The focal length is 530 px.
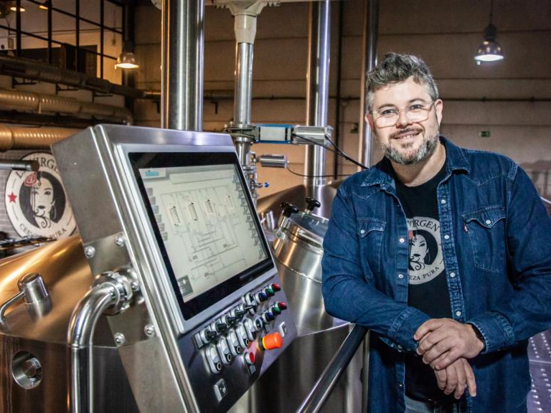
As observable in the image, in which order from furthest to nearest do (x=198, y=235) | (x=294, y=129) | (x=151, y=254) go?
(x=294, y=129), (x=198, y=235), (x=151, y=254)

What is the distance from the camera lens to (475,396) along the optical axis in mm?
1255

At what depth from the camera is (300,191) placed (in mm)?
3658

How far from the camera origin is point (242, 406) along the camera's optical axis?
1.51 m

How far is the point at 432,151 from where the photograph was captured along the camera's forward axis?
126 centimetres

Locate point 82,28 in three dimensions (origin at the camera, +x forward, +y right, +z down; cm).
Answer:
(1084, -391, -362)

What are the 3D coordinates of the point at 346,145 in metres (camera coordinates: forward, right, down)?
(9.92, 1.33, -1.14)

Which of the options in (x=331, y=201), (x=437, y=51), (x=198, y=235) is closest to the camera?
(x=198, y=235)

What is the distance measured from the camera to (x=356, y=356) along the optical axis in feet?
6.23

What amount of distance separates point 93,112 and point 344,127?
455cm

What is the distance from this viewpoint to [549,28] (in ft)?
28.7

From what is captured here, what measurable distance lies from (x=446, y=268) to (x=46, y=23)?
452 inches

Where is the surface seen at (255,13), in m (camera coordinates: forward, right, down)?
(2.18, -0.08, -0.79)

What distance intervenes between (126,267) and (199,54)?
1.12 metres

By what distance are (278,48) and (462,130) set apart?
378cm

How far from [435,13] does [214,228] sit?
30.7 feet

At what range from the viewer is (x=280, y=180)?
1038 centimetres

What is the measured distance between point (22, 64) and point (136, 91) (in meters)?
2.75

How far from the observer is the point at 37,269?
1.62 m

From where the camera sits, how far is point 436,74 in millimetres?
9407

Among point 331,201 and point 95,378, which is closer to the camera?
point 95,378

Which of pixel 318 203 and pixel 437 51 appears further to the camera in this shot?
pixel 437 51

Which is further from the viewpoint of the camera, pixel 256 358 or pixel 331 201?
pixel 331 201
